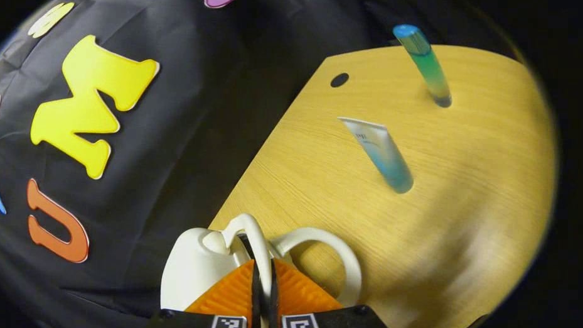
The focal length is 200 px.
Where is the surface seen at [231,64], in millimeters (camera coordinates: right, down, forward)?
(-127, -259, 384)

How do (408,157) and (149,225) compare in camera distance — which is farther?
(149,225)

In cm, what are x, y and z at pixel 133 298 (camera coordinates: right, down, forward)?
(-53.8, 53.9, 36.8)

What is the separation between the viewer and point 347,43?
19.56 inches

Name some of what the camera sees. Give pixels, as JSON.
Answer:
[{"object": "blue-green bottle", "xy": [425, 65]}, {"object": "white suitcase", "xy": [194, 265]}, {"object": "wooden table", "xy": [462, 230]}, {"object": "blue tube", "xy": [380, 153]}]

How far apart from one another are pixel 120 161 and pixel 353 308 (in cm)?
48.3

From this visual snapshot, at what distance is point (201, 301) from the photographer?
0.071 m

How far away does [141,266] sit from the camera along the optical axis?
380 mm

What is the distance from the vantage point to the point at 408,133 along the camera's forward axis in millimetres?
256

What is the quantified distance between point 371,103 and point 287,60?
0.835 feet

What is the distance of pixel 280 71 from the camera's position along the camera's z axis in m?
0.446

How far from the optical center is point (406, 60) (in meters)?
0.315

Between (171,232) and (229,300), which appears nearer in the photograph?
(229,300)

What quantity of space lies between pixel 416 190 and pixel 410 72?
264 mm

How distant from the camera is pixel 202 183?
1.402 ft

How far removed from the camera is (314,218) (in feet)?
0.951

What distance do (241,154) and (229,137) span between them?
5.7cm

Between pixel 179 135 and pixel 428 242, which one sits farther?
pixel 179 135
